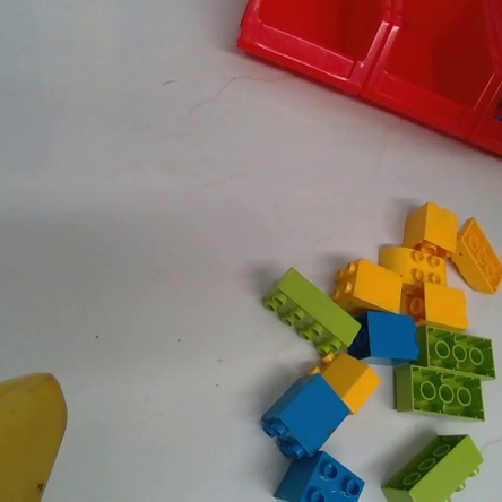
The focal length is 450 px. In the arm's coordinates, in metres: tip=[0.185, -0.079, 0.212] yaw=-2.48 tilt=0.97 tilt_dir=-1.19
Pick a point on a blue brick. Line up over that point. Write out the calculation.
Blue brick: at (305, 416)
Where the gripper would land: (158, 432)
Offset right in the image: about 0.082 m
Offset up in the image: about 0.008 m
Image right, in the arm's axes = (cos(yaw), sin(yaw)) = (cos(-2.48), sin(-2.48)) = (-0.789, -0.614)
Image up, in the arm's axes = (-sin(yaw), cos(yaw)) = (0.614, -0.789)
Move = offset right * image right + offset up * image up = 0.082 * (-0.789, -0.614) + 0.008 * (0.614, -0.789) = (-0.060, -0.057) m
Target = tip + move = (0.185, -0.079) + (-0.060, -0.057) = (0.125, -0.136) m
Distance to move = sqrt((-0.060)^2 + (-0.057)^2) = 0.083 m
Lined up before moving (within 0.02 m)? 0.083 >= 0.02, so no
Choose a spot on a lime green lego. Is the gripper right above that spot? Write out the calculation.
Lime green lego: at (431, 391)
Where the gripper would land: (158, 432)
Offset right in the image: about 0.186 m
Offset up in the image: about 0.027 m
Image right, in the arm's axes = (cos(yaw), sin(yaw)) = (cos(-2.48), sin(-2.48)) = (-0.789, -0.614)
Image up, in the arm's axes = (-sin(yaw), cos(yaw)) = (0.614, -0.789)
Move = offset right * image right + offset up * image up = 0.186 * (-0.789, -0.614) + 0.027 * (0.614, -0.789) = (-0.130, -0.136) m
Target = tip + move = (0.185, -0.079) + (-0.130, -0.136) = (0.055, -0.215) m
Distance to move = sqrt((-0.130)^2 + (-0.136)^2) = 0.188 m
Lined up (within 0.02 m)? 0.188 >= 0.02, so no
